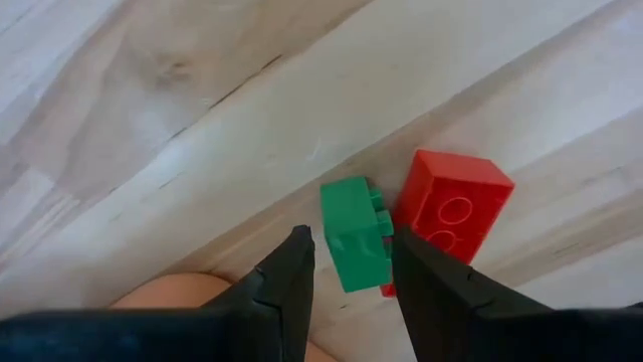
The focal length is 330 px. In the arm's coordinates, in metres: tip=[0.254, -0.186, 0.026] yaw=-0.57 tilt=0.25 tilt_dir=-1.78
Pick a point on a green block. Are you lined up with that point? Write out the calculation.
Green block: pixel (356, 233)
Spot straight below the gripper: (353, 237)
Error right in the picture ≈ 0.001 m
Error up in the picture ≈ 0.001 m
Picture right, in the arm's axes = (cos(yaw), sin(yaw)) = (cos(-0.57), sin(-0.57)) = (0.842, -0.540)
Picture up, in the arm's axes = (-sin(yaw), cos(yaw)) = (0.540, 0.842)
Move = error right × picture right + error up × picture up = 0.001 × (0.842, -0.540) + 0.001 × (0.540, 0.842) = (0.001, 0.000) m
New position = tip + move = (0.254, -0.186) + (0.001, 0.000) = (0.255, -0.186) m
Distance to move = √(0.001² + 0.000²) = 0.001 m
Lined up (within 0.02 m)? 0.001 < 0.02, so yes
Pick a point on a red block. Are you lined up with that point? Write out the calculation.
Red block: pixel (448, 215)
Spot straight below the gripper: (353, 237)
Error right in the picture ≈ 0.038 m
Error up in the picture ≈ -0.002 m
Picture right, in the arm's axes = (cos(yaw), sin(yaw)) = (cos(-0.57), sin(-0.57)) = (0.842, -0.540)
Picture up, in the arm's axes = (-sin(yaw), cos(yaw)) = (0.540, 0.842)
Move = error right × picture right + error up × picture up = 0.038 × (0.842, -0.540) + (-0.002) × (0.540, 0.842) = (0.031, -0.022) m
New position = tip + move = (0.254, -0.186) + (0.031, -0.022) = (0.285, -0.208) m
Distance to move = √(0.031² + (-0.022)²) = 0.038 m
Lined up (within 0.02 m)? 0.038 ≥ 0.02, so no
